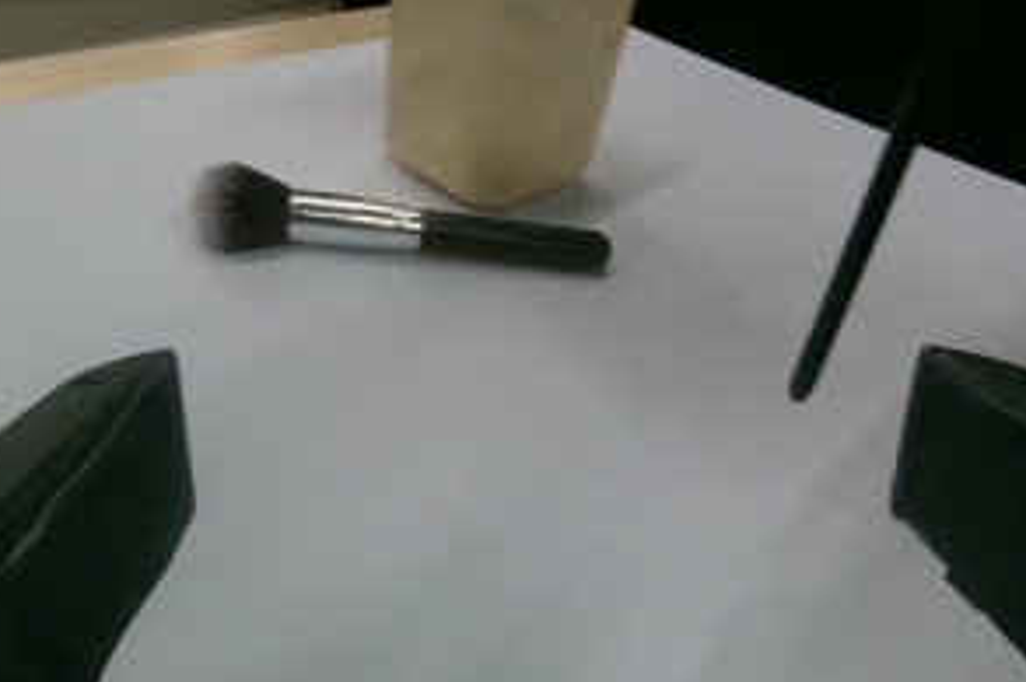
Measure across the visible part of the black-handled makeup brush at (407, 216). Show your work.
Real size ≈ 13.5 cm
Edges: (197, 204), (547, 224)
Size in pixels = sqrt((547 - 197)^2 + (224 - 204)^2) = 351 px
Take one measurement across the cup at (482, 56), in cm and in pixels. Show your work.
Real size ≈ 9.5 cm
Edges: (391, 49), (614, 67)
Size in pixels = sqrt((614 - 391)^2 + (67 - 49)^2) = 224 px
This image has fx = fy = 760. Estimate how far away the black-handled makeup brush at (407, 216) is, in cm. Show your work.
Distance from the camera = focal length * real size / size in pixels = 760 * 13.5 / 351 = 29.2 cm
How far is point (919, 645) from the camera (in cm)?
20.1
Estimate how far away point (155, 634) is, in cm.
17.4
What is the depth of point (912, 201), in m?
0.410
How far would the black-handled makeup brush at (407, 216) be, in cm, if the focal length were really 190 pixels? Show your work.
Distance from the camera = focal length * real size / size in pixels = 190 * 13.5 / 351 = 7.3 cm
